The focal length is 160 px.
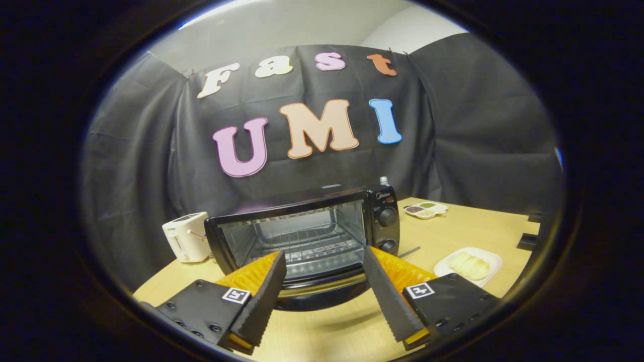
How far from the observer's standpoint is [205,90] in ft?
2.00

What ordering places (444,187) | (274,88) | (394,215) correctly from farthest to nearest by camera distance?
(444,187)
(274,88)
(394,215)

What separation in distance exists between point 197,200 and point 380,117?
1.12m

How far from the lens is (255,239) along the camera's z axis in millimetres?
371

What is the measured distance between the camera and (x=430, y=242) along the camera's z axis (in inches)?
13.46

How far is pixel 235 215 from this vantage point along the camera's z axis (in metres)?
0.21

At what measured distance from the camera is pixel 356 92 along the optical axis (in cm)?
77.0

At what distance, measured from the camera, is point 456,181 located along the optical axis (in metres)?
0.81

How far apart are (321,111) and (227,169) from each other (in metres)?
0.57

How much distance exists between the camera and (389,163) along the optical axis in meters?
0.85

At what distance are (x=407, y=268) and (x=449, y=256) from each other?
0.909ft

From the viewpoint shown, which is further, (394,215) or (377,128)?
(377,128)

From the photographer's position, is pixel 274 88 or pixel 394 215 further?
pixel 274 88

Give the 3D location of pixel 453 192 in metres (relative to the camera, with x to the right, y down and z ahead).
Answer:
(0.847, 0.041, 0.839)

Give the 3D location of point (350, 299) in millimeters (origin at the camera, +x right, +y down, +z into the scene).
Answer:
(46, 225, 220)

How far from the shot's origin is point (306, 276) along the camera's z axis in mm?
267

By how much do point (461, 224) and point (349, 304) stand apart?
417mm

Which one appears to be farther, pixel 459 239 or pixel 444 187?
pixel 444 187

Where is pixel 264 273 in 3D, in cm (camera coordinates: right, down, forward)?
(-4.3, 7.1, 9.8)

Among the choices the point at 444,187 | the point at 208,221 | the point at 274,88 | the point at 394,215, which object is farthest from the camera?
the point at 444,187

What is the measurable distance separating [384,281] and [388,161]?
33.88 inches

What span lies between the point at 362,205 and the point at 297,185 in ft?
1.74

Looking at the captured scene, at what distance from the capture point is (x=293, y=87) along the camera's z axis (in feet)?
2.32
